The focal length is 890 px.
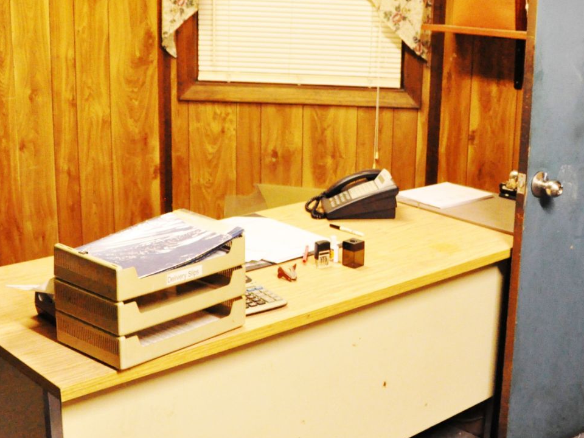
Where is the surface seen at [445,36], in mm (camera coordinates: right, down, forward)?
(675, -808, 3845)

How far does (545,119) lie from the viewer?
8.60 ft

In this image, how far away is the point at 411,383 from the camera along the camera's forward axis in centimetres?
271

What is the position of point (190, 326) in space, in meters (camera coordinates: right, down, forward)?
(-0.23, 0.24, 2.08)

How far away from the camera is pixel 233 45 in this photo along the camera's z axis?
4.01 meters

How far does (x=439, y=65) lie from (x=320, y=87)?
553mm

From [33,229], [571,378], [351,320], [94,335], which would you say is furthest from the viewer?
[33,229]

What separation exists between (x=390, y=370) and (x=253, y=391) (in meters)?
0.51

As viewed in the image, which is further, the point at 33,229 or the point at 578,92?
the point at 33,229

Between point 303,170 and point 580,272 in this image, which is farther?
point 303,170

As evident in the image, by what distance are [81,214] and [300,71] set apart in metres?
1.14

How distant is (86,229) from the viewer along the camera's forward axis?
3921mm

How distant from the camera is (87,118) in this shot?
12.5ft

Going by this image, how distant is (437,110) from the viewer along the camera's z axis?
13.0 ft

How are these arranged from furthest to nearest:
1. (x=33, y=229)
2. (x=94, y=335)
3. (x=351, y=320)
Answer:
(x=33, y=229)
(x=351, y=320)
(x=94, y=335)

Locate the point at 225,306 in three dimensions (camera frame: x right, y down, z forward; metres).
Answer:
(-0.15, 0.21, 2.16)

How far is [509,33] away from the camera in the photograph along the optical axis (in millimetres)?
3113

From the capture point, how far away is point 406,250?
2740 mm

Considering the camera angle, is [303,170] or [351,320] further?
[303,170]

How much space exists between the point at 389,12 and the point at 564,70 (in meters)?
1.40

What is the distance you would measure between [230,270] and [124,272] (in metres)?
0.30

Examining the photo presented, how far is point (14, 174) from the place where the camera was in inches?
145

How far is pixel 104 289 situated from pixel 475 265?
4.02 ft
